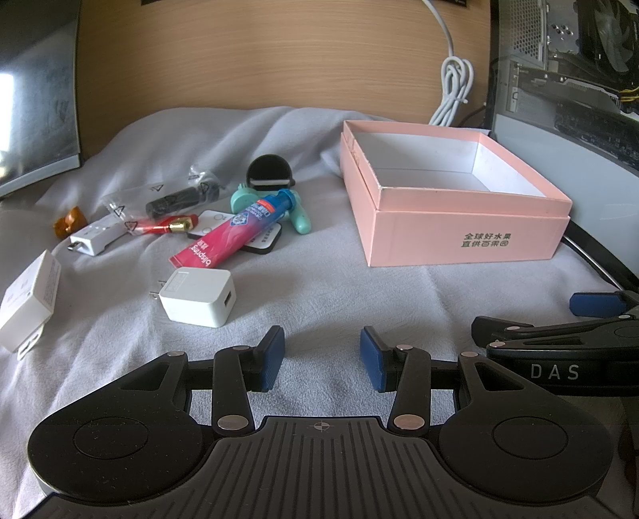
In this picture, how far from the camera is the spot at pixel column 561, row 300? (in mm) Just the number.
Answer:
183
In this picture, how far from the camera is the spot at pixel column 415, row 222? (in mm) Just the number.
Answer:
200
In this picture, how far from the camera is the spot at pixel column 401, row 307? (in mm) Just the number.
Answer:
189
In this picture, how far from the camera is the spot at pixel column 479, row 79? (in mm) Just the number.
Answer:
364
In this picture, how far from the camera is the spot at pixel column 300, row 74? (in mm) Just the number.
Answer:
355
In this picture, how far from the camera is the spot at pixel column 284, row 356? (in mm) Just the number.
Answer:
158
